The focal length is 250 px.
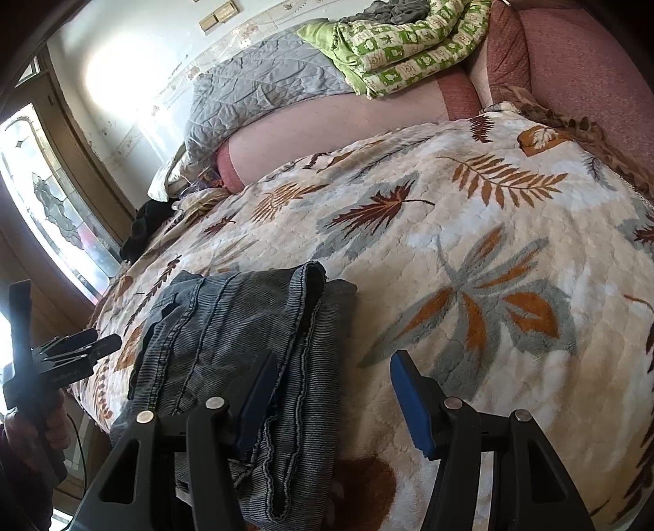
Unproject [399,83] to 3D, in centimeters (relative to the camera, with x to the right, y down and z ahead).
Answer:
(14.7, -44.4, 39.2)

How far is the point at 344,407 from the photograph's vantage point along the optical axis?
0.142 meters

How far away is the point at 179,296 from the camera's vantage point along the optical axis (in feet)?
0.699

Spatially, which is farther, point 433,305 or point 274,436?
point 433,305

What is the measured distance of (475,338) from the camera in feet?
0.438

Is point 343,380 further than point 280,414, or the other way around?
point 343,380

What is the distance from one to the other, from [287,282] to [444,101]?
0.587 m

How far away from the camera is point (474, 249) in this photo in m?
0.180

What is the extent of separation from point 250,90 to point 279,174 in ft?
0.881

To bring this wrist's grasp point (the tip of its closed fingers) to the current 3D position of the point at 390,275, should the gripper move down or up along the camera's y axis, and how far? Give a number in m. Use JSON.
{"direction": "up", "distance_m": 0.047}

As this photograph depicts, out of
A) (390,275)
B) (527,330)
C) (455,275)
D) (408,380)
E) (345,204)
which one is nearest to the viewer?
(408,380)

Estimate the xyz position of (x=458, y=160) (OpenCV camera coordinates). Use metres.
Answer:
(0.176, -0.177, 0.283)

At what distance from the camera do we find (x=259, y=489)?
0.099 meters

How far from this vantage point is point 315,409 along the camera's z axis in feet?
0.427

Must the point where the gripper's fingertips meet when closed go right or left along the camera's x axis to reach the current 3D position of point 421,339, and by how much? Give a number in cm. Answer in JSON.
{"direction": "right", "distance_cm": 5.7}

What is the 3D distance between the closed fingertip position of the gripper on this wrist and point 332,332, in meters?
0.034

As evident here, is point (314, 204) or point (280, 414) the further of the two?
point (314, 204)

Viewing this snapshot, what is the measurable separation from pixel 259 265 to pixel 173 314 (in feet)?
0.456

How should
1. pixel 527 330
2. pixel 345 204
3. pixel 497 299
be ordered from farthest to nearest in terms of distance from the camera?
pixel 345 204
pixel 497 299
pixel 527 330

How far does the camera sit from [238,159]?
647 mm

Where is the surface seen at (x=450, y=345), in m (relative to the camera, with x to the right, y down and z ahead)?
(0.073, 0.035, 0.139)

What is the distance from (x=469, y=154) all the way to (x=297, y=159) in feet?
1.511

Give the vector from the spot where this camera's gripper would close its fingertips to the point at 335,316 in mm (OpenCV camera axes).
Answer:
(2, -17, 42)

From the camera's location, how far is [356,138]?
542 mm

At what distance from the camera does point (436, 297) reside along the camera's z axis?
167 mm

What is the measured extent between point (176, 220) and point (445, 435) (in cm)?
88.7

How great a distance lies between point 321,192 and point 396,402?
1.082 ft
